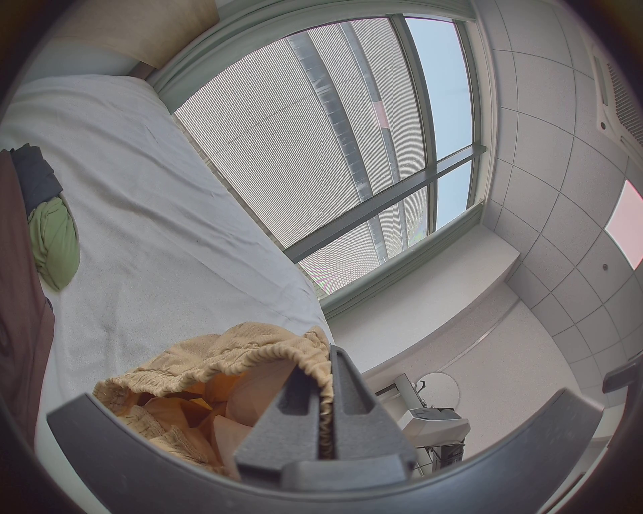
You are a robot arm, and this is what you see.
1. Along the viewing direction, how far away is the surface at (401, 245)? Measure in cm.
196.3
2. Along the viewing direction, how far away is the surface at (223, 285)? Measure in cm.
48.5
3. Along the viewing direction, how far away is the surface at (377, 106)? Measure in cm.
100.2
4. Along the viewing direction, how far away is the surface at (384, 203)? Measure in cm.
144.5
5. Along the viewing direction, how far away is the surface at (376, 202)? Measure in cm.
148.2
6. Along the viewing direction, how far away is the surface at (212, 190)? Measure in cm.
71.5
